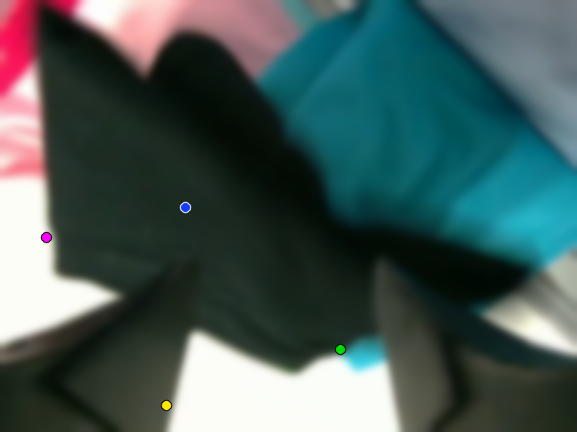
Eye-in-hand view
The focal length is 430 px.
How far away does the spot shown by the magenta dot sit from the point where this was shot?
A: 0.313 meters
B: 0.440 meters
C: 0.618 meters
B
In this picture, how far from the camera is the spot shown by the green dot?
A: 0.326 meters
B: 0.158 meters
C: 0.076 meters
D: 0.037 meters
A
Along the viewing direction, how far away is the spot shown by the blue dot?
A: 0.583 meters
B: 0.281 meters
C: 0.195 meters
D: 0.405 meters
B
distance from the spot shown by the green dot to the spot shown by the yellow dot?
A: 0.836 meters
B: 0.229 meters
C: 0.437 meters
B
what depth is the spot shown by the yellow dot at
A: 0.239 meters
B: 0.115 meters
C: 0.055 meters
B
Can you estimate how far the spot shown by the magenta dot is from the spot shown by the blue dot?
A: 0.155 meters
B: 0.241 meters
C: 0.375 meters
B
